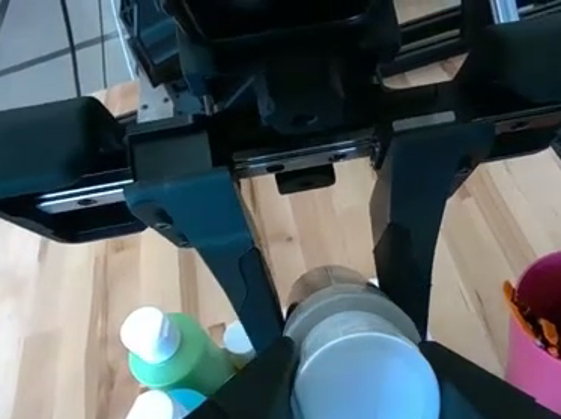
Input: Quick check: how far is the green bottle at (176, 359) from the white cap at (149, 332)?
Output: 0.025 m
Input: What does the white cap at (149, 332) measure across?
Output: 0.034 m
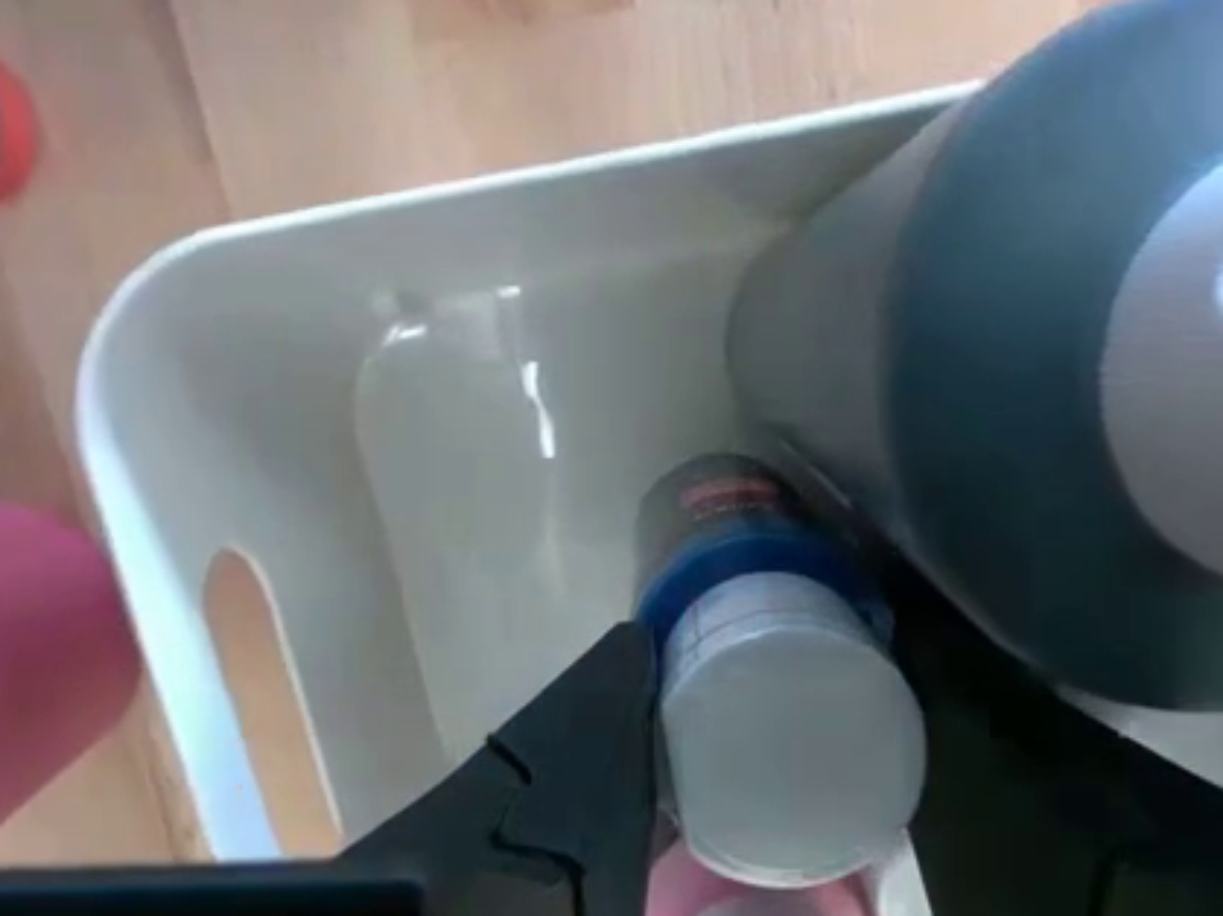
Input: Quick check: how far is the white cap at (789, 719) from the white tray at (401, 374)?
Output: 0.132 m
